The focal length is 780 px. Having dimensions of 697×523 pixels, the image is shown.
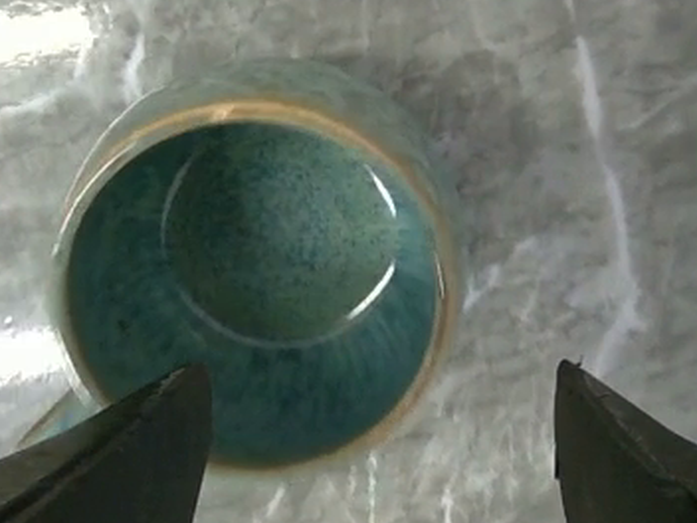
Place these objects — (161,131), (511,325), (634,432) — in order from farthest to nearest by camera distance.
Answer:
(511,325) > (161,131) > (634,432)

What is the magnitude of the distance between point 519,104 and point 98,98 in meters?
0.13

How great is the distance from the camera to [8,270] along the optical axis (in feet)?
0.87

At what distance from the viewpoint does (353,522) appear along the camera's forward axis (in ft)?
0.95

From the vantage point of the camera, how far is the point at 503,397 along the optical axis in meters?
0.28

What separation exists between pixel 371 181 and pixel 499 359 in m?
0.08

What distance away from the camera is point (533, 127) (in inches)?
9.87

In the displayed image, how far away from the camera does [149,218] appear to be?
240 mm

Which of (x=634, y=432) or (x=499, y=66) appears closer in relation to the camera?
(x=634, y=432)

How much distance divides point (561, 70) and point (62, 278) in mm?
162

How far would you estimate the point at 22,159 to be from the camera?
0.26 m

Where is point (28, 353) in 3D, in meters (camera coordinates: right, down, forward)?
(-0.109, 0.032, 0.273)

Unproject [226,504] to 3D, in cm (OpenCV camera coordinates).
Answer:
(-4.5, 9.0, 28.8)

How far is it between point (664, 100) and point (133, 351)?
0.594 feet

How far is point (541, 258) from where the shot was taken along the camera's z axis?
0.861 feet

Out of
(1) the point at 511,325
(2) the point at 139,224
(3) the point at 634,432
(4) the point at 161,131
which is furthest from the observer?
(1) the point at 511,325

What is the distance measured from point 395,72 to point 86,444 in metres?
0.17

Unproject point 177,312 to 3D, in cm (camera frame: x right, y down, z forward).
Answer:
(-5.3, 1.6, 24.5)

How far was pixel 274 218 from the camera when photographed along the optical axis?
0.25 meters

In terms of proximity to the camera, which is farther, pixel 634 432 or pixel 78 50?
pixel 78 50

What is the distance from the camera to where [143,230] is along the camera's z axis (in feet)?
0.78

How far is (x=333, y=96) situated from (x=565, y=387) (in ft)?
0.28

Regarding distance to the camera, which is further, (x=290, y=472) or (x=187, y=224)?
(x=187, y=224)
